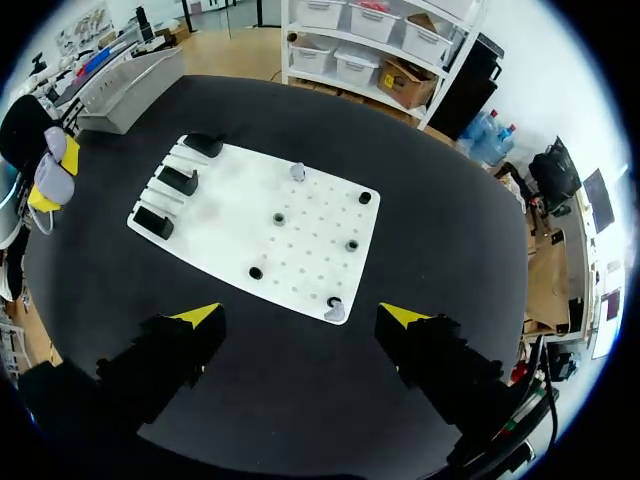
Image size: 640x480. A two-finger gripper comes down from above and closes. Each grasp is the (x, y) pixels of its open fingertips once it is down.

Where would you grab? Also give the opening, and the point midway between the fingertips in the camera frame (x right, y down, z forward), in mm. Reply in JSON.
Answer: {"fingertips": [[305, 311], [352, 314]], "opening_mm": 45, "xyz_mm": [21, 75, 188]}

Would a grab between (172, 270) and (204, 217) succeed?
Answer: No

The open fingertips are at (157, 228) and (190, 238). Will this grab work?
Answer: Yes

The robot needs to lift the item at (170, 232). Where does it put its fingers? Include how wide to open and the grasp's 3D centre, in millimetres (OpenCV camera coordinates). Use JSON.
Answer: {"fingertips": [[158, 259], [186, 208]], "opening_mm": 67, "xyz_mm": [-150, 0, 199]}

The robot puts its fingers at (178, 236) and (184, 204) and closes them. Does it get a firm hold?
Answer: No

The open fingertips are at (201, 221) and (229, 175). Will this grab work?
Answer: No

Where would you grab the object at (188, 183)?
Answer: [[173, 199], [191, 171]]

